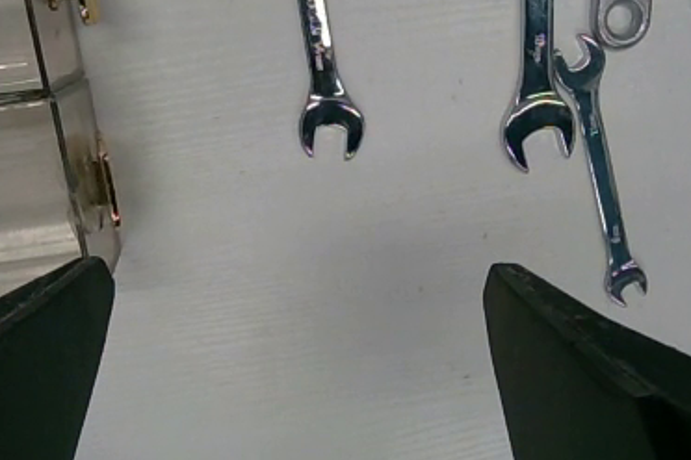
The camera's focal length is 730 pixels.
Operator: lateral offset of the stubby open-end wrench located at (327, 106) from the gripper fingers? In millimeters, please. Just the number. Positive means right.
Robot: 7
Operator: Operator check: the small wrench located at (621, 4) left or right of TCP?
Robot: right
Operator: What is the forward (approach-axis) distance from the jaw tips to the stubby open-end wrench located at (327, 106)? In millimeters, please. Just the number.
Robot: 150
